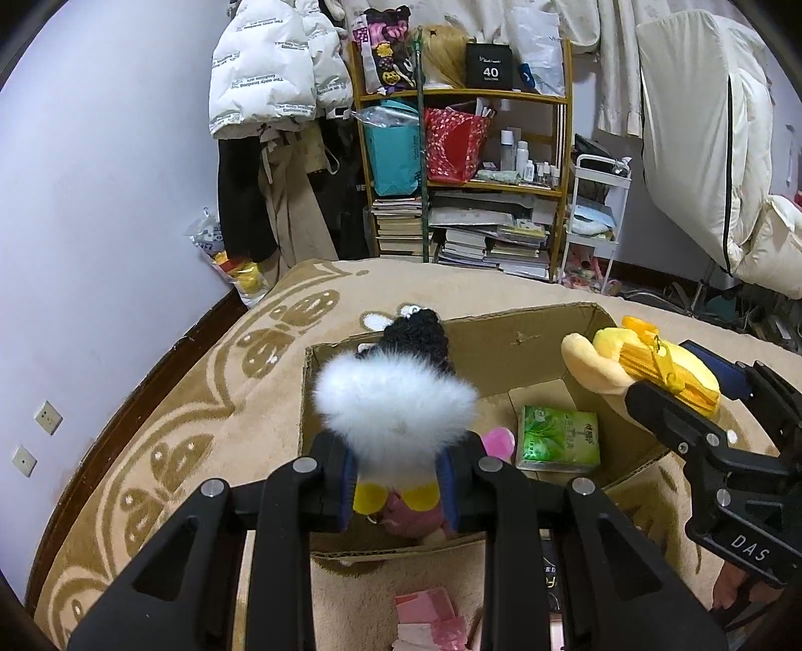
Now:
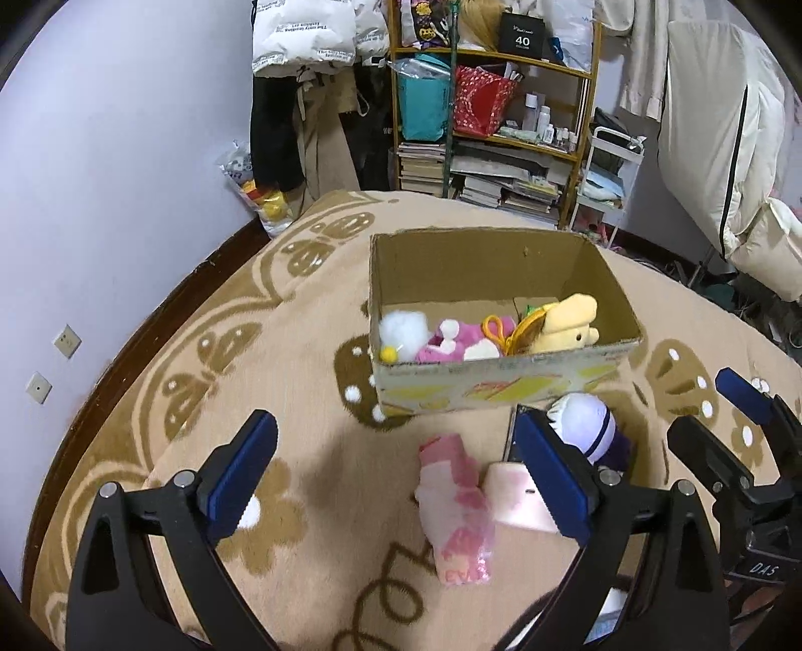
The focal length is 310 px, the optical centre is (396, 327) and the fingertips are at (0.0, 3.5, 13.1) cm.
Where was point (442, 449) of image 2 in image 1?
[421, 606]
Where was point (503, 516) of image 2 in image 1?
out of view
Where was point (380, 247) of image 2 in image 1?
[319, 361]
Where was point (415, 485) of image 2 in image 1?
[392, 638]
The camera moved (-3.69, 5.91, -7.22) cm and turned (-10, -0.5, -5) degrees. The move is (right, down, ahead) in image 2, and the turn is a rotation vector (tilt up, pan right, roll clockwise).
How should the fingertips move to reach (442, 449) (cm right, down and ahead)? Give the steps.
Match in image 1: (421, 606)
Lens distortion: too large to triangulate
Depth by eye ≈ 24.8 cm
Right of the camera ≈ 3.9 cm
Down from the camera ≈ 10.5 cm
Offset = (right, down, depth) − fingertips = (3.9, 10.5, 24.8) − (0.0, 3.5, 13.1) = (3.9, 7.0, 11.7) cm
Is that point where the fingertips would close? no
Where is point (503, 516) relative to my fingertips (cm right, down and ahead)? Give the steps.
Match in image 1: out of view, so can't triangulate
Depth by eye ≈ 19.4 cm
Right of the camera ≈ 8.1 cm
Down from the camera ≈ 14.4 cm
Offset = (right, down, depth) − fingertips = (8.1, 14.4, 19.4) − (0.0, 3.5, 13.1) = (8.1, 10.9, 6.3) cm
Is that point where the fingertips would close? no
